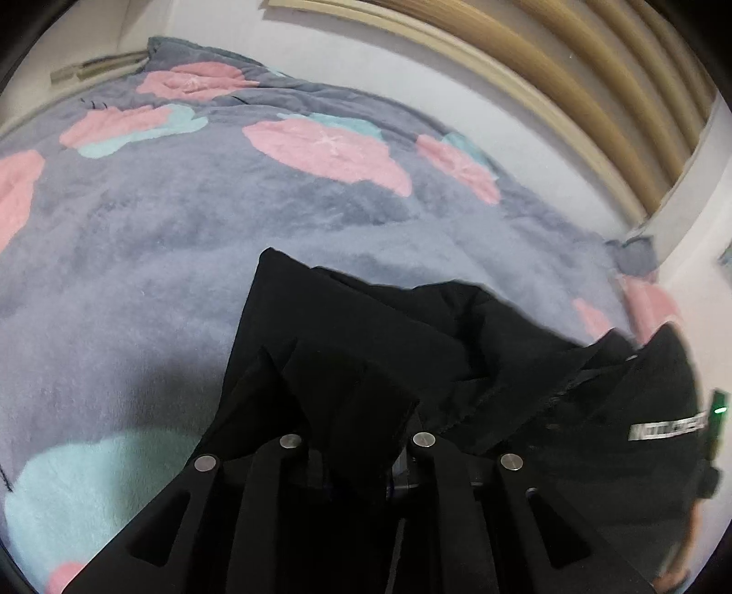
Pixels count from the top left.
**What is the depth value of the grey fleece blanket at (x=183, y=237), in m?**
roughly 0.163 m

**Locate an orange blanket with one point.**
orange blanket not found

